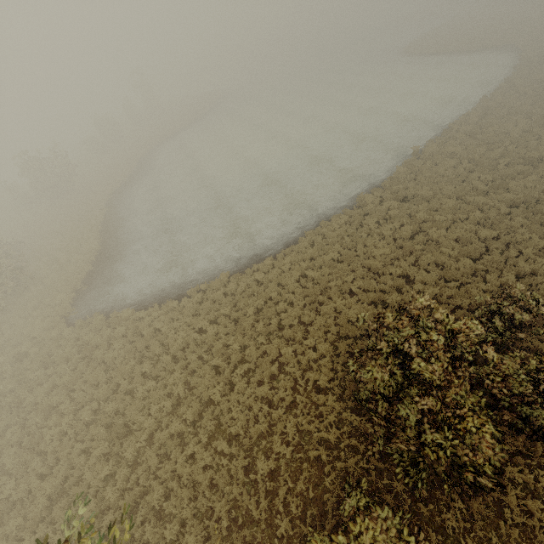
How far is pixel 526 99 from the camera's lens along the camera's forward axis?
22.5 m

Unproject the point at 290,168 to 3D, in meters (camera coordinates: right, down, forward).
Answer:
(1.74, -9.85, 25.94)

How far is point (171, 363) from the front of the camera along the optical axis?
13320 millimetres

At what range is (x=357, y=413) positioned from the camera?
9.98 meters

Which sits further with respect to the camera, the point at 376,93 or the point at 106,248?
the point at 376,93

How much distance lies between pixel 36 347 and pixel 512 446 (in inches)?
892

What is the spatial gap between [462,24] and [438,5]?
2881cm

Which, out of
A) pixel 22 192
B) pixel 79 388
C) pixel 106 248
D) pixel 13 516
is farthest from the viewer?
pixel 22 192

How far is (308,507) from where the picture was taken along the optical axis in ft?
28.0

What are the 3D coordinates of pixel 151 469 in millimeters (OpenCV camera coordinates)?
(-4484, 7368, 10141)

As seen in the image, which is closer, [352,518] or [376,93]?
[352,518]

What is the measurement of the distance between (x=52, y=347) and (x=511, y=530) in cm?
2114

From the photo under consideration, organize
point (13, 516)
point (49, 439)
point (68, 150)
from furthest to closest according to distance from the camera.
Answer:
point (68, 150) > point (49, 439) > point (13, 516)

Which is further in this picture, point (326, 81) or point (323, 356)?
point (326, 81)

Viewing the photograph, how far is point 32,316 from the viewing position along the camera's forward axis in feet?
60.2

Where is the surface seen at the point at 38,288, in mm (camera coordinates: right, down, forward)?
(-17759, 1262, 20703)

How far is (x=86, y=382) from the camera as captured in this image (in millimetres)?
13906

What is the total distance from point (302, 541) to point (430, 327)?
743cm

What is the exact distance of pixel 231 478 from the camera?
955cm

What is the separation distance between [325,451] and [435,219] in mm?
13519
